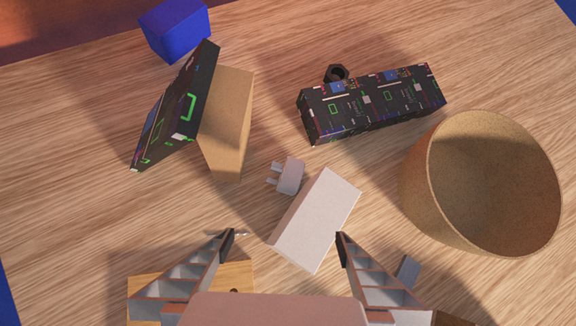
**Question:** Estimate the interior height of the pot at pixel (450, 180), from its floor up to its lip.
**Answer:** 7.8 centimetres

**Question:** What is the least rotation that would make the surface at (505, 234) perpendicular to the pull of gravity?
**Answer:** 78°

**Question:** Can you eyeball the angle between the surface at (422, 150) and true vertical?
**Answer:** 3°

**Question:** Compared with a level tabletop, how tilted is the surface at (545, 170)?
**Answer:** 88°

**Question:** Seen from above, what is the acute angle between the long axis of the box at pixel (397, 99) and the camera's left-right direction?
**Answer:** 19°

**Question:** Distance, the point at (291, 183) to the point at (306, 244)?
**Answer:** 8.4 centimetres

